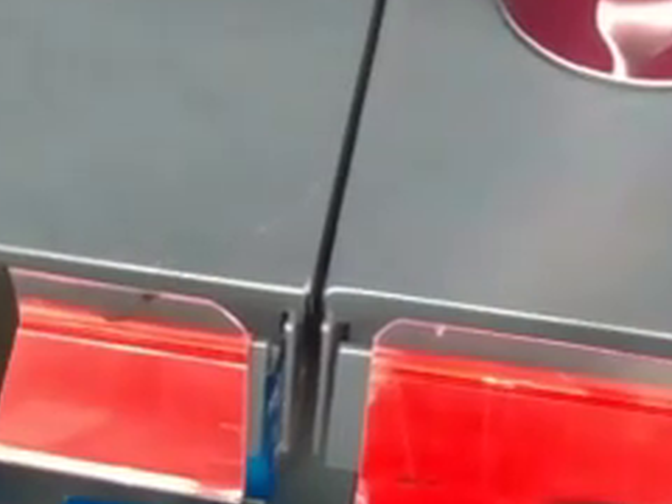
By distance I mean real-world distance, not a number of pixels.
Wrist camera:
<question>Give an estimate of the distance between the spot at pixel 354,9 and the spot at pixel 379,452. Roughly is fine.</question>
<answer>0.12 m</answer>
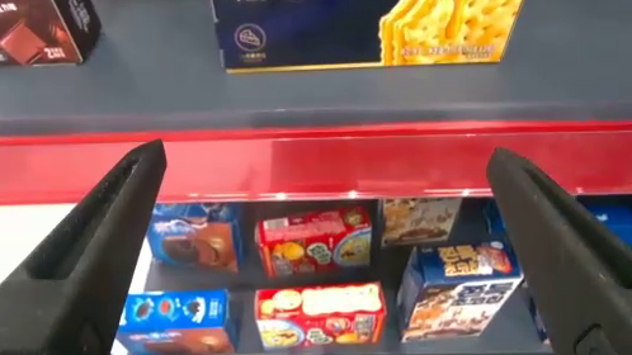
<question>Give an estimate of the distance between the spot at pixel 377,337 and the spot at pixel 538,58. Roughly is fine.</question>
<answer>0.38 m</answer>
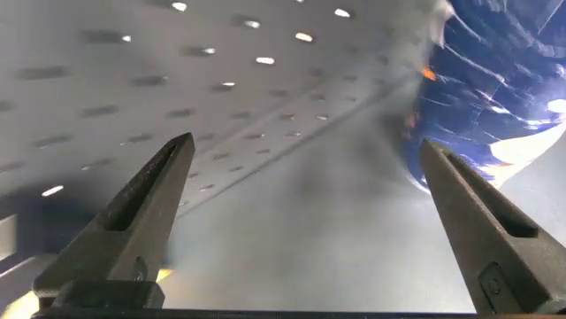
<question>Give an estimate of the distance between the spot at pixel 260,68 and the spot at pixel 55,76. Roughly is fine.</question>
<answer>0.09 m</answer>
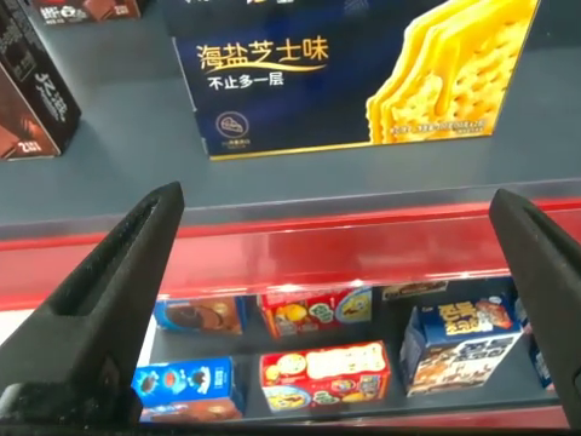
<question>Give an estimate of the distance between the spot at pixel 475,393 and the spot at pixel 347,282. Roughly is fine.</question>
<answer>0.41 m</answer>
